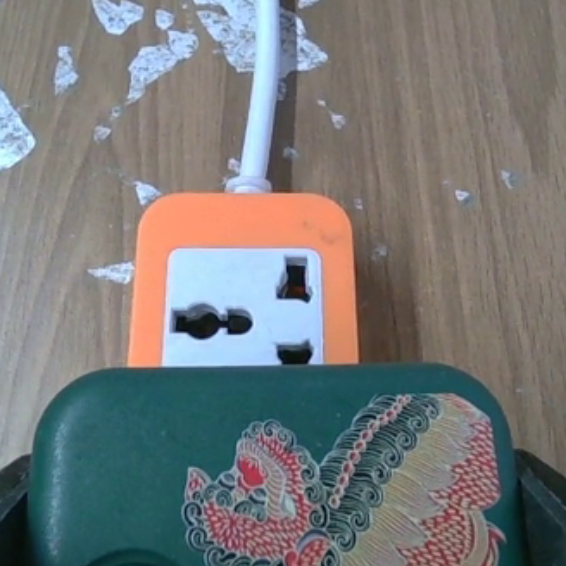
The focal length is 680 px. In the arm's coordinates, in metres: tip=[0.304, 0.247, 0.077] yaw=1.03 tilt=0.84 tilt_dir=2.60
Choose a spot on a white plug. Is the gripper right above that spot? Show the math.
White plug: at (244, 306)
Where the gripper would land: (275, 493)
Error right in the image ≈ -0.005 m
Error up in the image ≈ 0.040 m
Image right, in the arm's axes = (cos(yaw), sin(yaw)) = (cos(1.03), sin(1.03)) = (0.515, 0.857)
Image up, in the arm's axes = (-sin(yaw), cos(yaw)) = (-0.857, 0.515)
Move = error right · image right + error up · image up = -0.005 · (0.515, 0.857) + 0.040 · (-0.857, 0.515) = (-0.037, 0.016) m
New position = tip + move = (0.304, 0.247) + (-0.037, 0.016) = (0.267, 0.263) m
Length of the move = √((-0.037)² + 0.016²) = 0.040 m
Lined up (within 0.02 m)? 0.040 ≥ 0.02, so no
